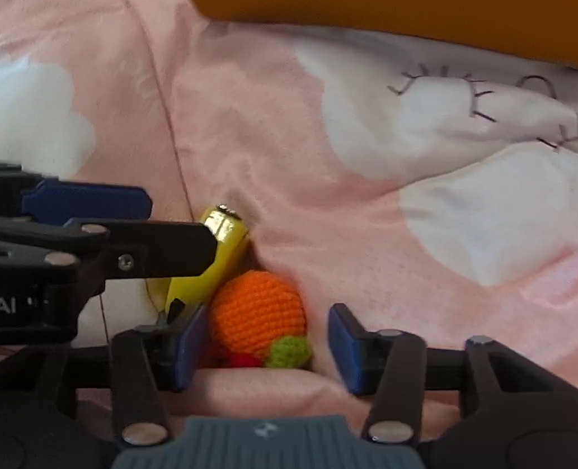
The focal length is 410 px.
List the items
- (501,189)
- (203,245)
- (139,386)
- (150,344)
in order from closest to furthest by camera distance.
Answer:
(139,386) < (150,344) < (203,245) < (501,189)

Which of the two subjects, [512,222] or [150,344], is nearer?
[150,344]

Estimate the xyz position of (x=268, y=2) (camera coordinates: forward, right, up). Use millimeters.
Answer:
(211, -10, 129)

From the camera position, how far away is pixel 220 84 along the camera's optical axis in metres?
0.237

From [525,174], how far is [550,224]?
27 millimetres

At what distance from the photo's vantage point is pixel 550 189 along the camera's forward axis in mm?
174

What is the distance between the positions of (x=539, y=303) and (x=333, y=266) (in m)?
0.098

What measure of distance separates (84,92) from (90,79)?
0.038 feet

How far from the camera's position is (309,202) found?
0.211 meters

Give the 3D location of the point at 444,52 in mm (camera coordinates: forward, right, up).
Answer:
(200, 84, 96)

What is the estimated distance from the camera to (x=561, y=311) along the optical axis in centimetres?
15.3

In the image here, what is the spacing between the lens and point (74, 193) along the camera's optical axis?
15.3cm

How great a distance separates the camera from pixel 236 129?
22.8 cm

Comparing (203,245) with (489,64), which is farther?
(489,64)

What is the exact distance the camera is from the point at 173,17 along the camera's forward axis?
25.6 centimetres

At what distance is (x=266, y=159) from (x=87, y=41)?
5.67 inches

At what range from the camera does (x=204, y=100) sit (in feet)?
0.788

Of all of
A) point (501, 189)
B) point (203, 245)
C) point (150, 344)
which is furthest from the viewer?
point (501, 189)

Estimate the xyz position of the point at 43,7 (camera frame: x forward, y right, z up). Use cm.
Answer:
(23.0, -17.2, 15.9)

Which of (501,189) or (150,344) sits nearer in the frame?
(150,344)

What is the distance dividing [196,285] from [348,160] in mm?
94

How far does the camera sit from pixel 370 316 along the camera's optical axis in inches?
7.29

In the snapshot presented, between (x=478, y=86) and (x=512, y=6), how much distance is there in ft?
0.154
